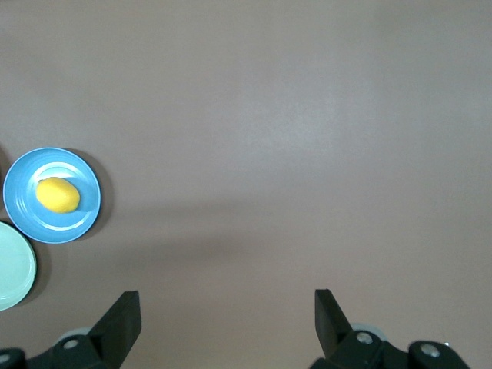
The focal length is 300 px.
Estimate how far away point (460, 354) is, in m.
0.651
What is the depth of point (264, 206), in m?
0.628
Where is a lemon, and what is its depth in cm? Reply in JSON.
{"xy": [57, 194], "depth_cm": 56.9}
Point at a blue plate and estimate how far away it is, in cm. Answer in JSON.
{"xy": [48, 227], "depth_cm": 62.6}
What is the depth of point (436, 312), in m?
0.643
